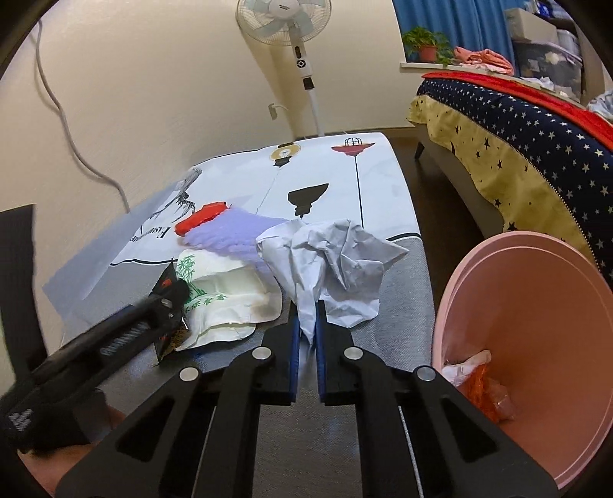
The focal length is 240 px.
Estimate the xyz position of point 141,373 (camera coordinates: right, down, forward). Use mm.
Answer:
(-150, 111, 154)

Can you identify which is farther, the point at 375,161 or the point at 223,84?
the point at 223,84

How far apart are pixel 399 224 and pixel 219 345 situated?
191 millimetres

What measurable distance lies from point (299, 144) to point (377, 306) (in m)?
0.391

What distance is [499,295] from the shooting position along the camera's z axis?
19.8 cm

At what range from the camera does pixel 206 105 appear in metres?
0.577

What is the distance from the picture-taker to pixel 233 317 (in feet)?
0.531

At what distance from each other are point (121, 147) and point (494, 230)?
0.766 meters

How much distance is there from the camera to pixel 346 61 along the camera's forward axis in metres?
0.999

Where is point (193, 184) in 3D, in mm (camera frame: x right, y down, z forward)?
(-239, -142, 445)

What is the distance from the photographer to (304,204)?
0.922 ft

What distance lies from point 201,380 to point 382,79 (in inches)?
59.63

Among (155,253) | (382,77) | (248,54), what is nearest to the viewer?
(155,253)

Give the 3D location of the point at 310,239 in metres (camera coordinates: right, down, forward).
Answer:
(0.002, -0.007, 0.126)

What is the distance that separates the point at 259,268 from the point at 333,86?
1.369 m

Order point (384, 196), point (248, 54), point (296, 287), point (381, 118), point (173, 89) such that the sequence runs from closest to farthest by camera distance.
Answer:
1. point (296, 287)
2. point (384, 196)
3. point (173, 89)
4. point (248, 54)
5. point (381, 118)

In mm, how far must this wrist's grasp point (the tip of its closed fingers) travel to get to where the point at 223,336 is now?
67

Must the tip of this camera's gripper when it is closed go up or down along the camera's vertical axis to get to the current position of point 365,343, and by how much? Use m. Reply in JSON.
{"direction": "down", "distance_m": 0.023}

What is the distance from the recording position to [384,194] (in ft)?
0.828

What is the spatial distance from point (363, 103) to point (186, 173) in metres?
1.154

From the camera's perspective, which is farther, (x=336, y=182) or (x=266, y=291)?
(x=336, y=182)

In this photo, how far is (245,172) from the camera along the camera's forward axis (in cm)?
41.9

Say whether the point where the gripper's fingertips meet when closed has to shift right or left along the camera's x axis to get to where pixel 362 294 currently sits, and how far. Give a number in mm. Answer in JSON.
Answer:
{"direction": "right", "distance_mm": 32}

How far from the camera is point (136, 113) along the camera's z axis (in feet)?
1.124

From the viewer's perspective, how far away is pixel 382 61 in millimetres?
963

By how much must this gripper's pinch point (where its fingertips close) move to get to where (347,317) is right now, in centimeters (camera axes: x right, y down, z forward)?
(2.3, 0.2, 0.5)
